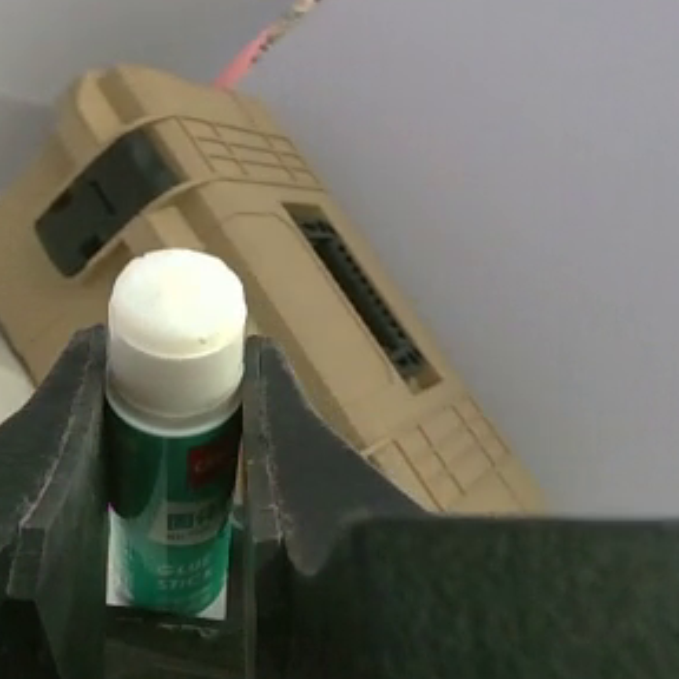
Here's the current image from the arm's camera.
What's the white cap's width?
=> 0.017 metres
Judging from the image, how far is the white cap located at column 175, row 300 from the glue stick located at column 175, row 371?
=> 0.009 metres
Find the distance between the glue stick and the camera.
=> 0.114 metres
